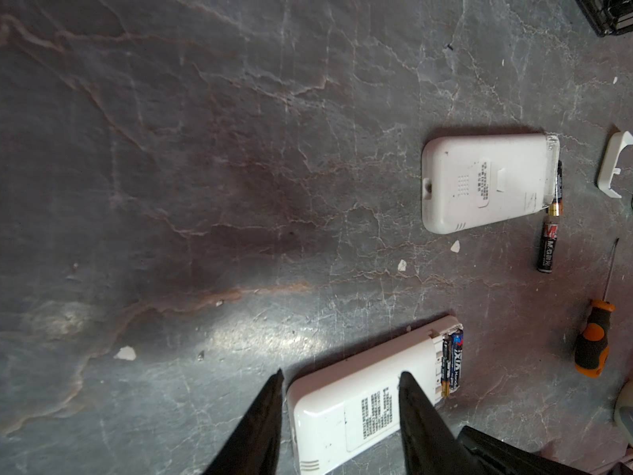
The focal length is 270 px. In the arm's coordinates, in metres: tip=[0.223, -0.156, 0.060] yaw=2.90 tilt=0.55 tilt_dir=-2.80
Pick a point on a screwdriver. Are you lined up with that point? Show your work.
Screwdriver: at (592, 348)
Going straight down, the gripper lands at: (291, 322)
Error right in the image ≈ 0.329 m
Error up in the image ≈ -0.098 m
Image right, in the arm's axes = (cos(yaw), sin(yaw)) = (cos(2.90), sin(2.90)) = (-0.971, 0.239)
Image up, in the arm's axes = (-sin(yaw), cos(yaw)) = (-0.239, -0.971)
Move = error right × image right + error up × image up = 0.329 × (-0.971, 0.239) + (-0.098) × (-0.239, -0.971) = (-0.296, 0.174) m
Goal = tip + move = (0.223, -0.156) + (-0.296, 0.174) = (-0.073, 0.018) m
Length of the move = √((-0.296)² + 0.174²) = 0.343 m
Lined up (within 0.02 m)? 0.343 ≥ 0.02, so no
